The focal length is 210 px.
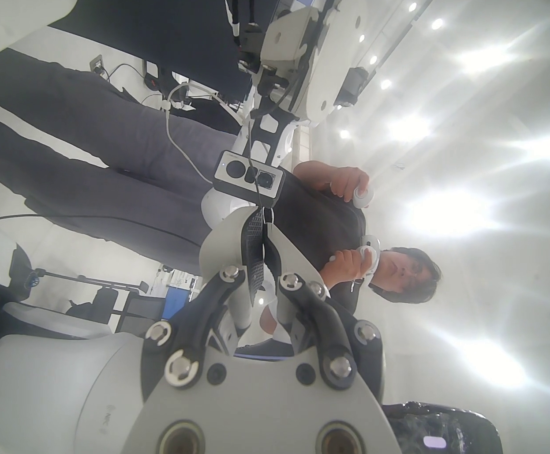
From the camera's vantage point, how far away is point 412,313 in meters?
2.718

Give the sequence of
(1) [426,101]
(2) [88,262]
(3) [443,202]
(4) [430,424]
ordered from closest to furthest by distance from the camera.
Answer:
(4) [430,424] < (2) [88,262] < (3) [443,202] < (1) [426,101]

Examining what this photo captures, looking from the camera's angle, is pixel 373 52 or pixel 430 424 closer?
pixel 430 424

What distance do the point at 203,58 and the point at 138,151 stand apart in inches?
11.82

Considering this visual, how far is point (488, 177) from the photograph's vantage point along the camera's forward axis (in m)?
2.397

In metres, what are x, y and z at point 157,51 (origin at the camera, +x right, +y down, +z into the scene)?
(-0.312, -0.468, 0.521)

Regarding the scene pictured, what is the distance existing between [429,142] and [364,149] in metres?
1.467

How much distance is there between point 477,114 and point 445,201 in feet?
4.125

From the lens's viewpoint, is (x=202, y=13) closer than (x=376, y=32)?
Yes

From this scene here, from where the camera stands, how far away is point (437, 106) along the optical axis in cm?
332.0

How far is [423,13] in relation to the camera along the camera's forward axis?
414.5 centimetres

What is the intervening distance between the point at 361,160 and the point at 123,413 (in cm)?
507.9

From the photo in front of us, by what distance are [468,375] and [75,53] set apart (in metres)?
4.008

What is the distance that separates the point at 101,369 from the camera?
0.296 meters

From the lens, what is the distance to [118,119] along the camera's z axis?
1.649 feet

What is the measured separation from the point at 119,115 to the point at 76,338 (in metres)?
0.515

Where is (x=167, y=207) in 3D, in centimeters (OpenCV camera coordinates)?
(-29.2, -5.4, 55.8)

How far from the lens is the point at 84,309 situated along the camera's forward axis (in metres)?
1.398

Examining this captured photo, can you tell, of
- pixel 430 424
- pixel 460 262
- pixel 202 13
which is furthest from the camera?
pixel 460 262

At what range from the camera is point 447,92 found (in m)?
3.210

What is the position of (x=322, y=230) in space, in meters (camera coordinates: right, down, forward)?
(0.148, 0.010, 0.671)

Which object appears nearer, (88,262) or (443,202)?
(88,262)

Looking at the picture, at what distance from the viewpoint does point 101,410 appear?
0.265 m
